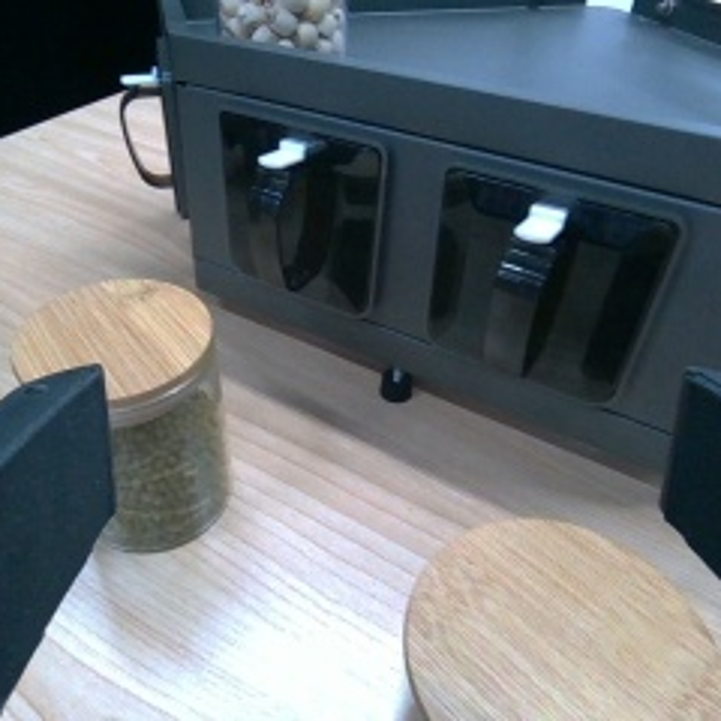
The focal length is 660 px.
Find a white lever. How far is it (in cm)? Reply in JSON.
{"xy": [539, 226], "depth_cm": 21.8}
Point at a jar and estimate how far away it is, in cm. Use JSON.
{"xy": [130, 325], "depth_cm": 22.6}
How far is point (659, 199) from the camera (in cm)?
20.6
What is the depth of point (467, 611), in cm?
14.5
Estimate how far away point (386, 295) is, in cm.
29.0
